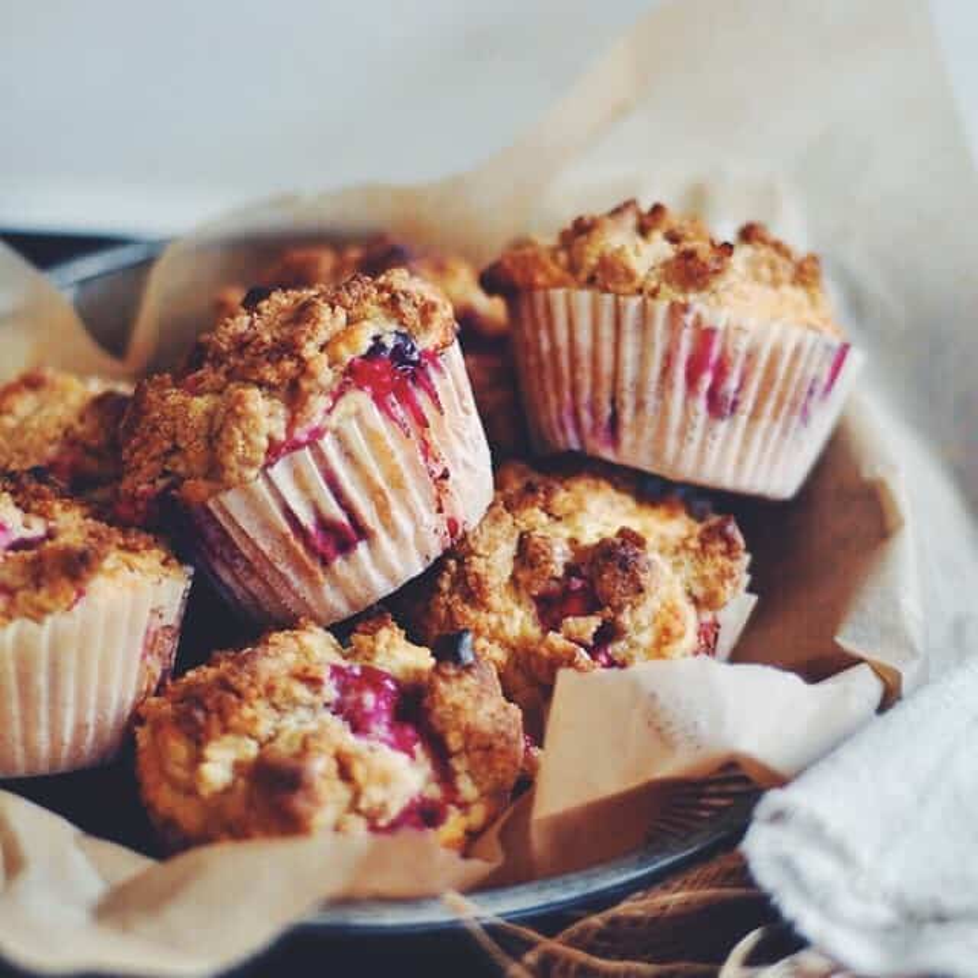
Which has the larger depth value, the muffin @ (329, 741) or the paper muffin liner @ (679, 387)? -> The paper muffin liner lies farther out.
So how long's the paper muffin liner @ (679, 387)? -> That's around 6.8 centimeters.
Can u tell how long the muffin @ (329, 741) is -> Best guess, 6.7 centimeters.
